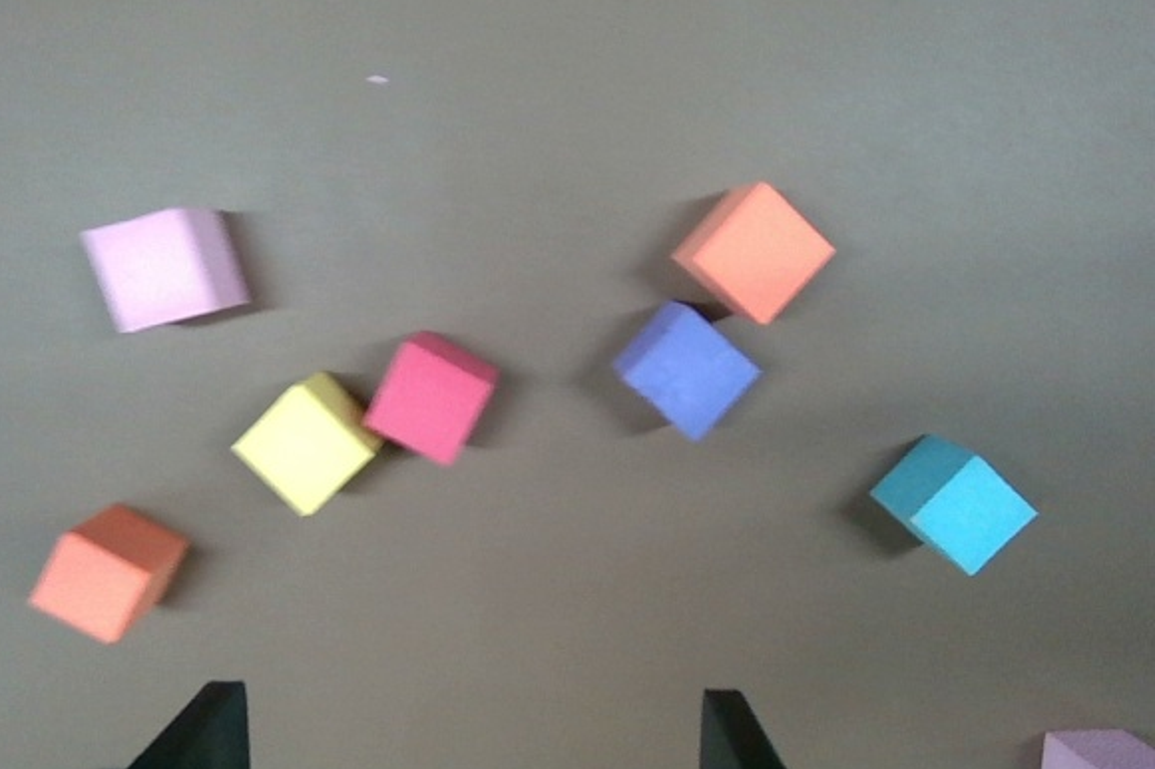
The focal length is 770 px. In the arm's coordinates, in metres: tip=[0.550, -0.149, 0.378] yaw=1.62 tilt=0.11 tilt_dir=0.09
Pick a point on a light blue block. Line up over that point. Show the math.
Light blue block: at (944, 493)
Going straight down, the gripper lands at: (506, 415)
Gap right in the picture ≈ 0.282 m
Gap up in the picture ≈ -0.044 m
Picture right, in the arm's axes = (cos(yaw), sin(yaw)) = (cos(1.62), sin(1.62)) = (-0.049, 0.999)
Picture up, in the arm's axes = (-sin(yaw), cos(yaw)) = (-0.999, -0.049)
Move = gap right * picture right + gap up * picture up = 0.282 * (-0.049, 0.999) + (-0.044) * (-0.999, -0.049) = (0.030, 0.284) m
Target = tip + move = (0.550, -0.149) + (0.030, 0.284) = (0.580, 0.135) m
Length of the move = sqrt(0.030^2 + 0.284^2) = 0.286 m
Already lined up (within 0.02 m)? 0.286 >= 0.02, so no
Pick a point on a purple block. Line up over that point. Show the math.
Purple block: at (166, 267)
Going straight down, the gripper lands at: (506, 415)
Gap right in the picture ≈ -0.201 m
Gap up in the picture ≈ 0.104 m
Picture right, in the arm's axes = (cos(yaw), sin(yaw)) = (cos(1.62), sin(1.62)) = (-0.049, 0.999)
Picture up, in the arm's axes = (-sin(yaw), cos(yaw)) = (-0.999, -0.049)
Move = gap right * picture right + gap up * picture up = -0.201 * (-0.049, 0.999) + 0.104 * (-0.999, -0.049) = (-0.094, -0.206) m
Target = tip + move = (0.550, -0.149) + (-0.094, -0.206) = (0.456, -0.355) m
Length of the move = sqrt((-0.094)^2 + (-0.206)^2) = 0.226 m
Already lined up (within 0.02 m)? 0.226 >= 0.02, so no
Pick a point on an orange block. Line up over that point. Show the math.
Orange block: at (112, 566)
Going straight down, the gripper lands at: (506, 415)
Gap right in the picture ≈ -0.260 m
Gap up in the picture ≈ -0.086 m
Picture right, in the arm's axes = (cos(yaw), sin(yaw)) = (cos(1.62), sin(1.62)) = (-0.049, 0.999)
Picture up, in the arm's axes = (-sin(yaw), cos(yaw)) = (-0.999, -0.049)
Move = gap right * picture right + gap up * picture up = -0.260 * (-0.049, 0.999) + (-0.086) * (-0.999, -0.049) = (0.099, -0.256) m
Target = tip + move = (0.550, -0.149) + (0.099, -0.256) = (0.649, -0.405) m
Length of the move = sqrt(0.099^2 + (-0.256)^2) = 0.274 m
Already lined up (within 0.02 m)? 0.274 >= 0.02, so no
